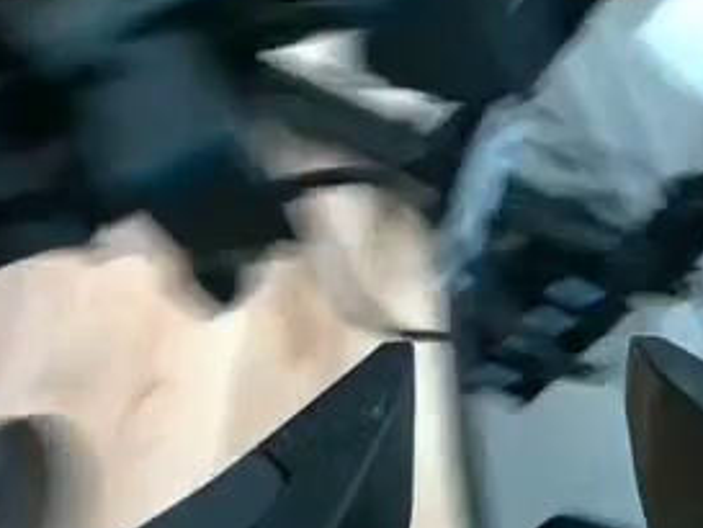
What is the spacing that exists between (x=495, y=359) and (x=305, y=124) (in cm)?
30.6

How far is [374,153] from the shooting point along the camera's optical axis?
0.650 metres

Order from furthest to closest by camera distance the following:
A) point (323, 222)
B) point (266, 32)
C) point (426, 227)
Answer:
1. point (426, 227)
2. point (323, 222)
3. point (266, 32)

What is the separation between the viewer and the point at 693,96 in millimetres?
3979

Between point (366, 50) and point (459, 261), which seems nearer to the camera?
point (366, 50)

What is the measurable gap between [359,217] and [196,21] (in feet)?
1.199

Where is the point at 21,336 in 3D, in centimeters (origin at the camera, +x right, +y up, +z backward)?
(-15.3, -3.3, -41.2)

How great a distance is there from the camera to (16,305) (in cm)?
42.1

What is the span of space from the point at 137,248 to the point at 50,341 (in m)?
0.084

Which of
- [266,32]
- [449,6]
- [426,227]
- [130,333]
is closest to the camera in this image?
[449,6]

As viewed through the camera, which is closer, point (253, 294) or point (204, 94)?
point (204, 94)

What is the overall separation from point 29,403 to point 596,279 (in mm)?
495

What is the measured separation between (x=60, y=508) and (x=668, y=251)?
0.559 meters

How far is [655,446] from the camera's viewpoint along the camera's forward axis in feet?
0.300

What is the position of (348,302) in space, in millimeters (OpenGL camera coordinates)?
(0, -24, -540)

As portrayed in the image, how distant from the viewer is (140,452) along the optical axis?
1.310 feet

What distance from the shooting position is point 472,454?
497 mm

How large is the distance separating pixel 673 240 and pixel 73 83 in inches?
24.00

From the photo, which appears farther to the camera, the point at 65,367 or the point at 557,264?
the point at 557,264

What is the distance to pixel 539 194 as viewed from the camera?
726mm

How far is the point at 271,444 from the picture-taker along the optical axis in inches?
3.06

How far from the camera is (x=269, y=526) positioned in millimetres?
63

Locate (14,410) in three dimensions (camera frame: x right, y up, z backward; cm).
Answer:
(-14.5, -6.3, -38.5)
